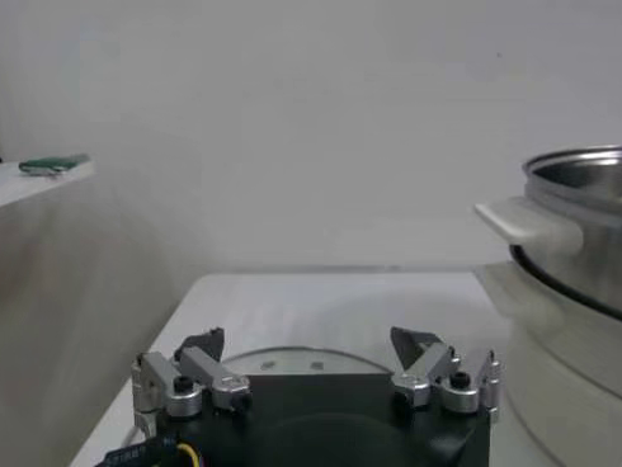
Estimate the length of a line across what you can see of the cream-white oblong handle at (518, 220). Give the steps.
Physical span ≈ 7.4 cm
Edge pixels: (477, 213), (581, 232)
Span in the image = sqrt((581 - 477)^2 + (232 - 213)^2) = 106 px
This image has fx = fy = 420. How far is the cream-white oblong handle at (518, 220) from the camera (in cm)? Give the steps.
Distance = focal length * physical span / span in the image = 420 * 7.4 / 106 = 29.3 cm
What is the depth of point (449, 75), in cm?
58.7
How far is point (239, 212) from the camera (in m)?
0.691
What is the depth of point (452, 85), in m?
0.591
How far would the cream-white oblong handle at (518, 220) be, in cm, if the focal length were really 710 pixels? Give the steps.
Distance = focal length * physical span / span in the image = 710 * 7.4 / 106 = 49.6 cm
